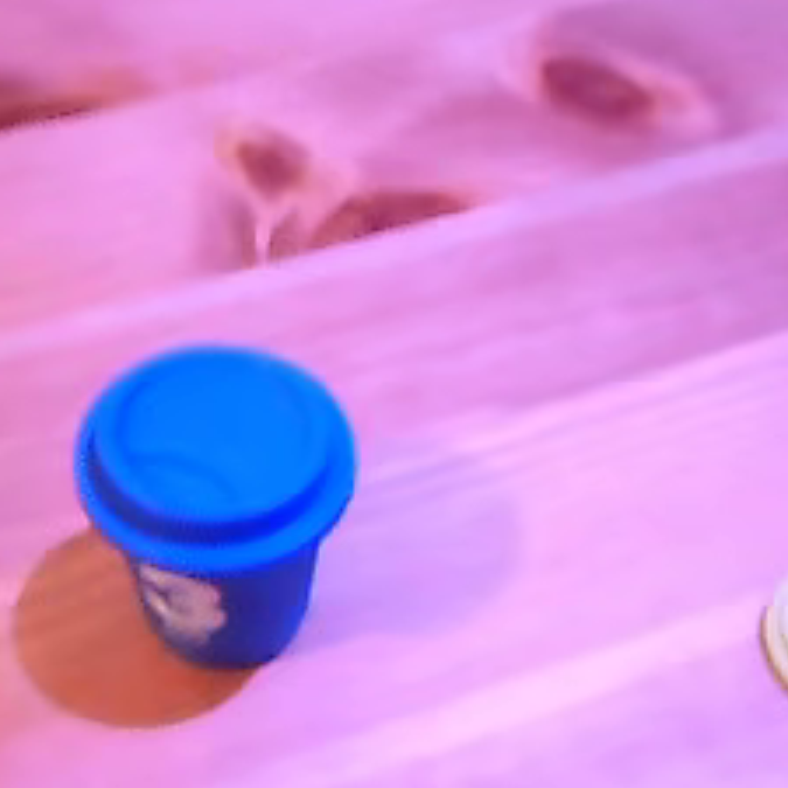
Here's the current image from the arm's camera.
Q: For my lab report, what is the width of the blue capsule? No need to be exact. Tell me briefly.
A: Probably around 3 centimeters.
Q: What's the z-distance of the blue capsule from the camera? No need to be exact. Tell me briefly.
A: Its depth is about 20 centimeters.
